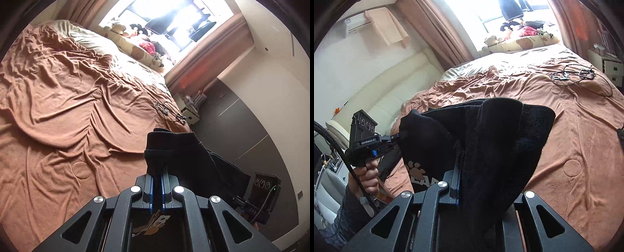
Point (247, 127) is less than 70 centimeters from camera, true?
nope
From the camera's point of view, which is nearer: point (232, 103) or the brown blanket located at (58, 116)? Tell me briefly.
The closer one is the brown blanket located at (58, 116).
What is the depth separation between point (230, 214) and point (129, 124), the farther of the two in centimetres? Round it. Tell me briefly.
It's 48 centimeters farther away.
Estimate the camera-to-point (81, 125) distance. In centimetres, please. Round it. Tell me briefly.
Its depth is about 34 centimeters.
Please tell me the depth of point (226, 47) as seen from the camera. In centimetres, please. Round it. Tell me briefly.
Roughly 123 centimeters from the viewpoint.
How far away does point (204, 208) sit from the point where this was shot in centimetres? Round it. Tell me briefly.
6 centimeters.
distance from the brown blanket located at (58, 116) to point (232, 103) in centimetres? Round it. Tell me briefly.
Around 197 centimeters.
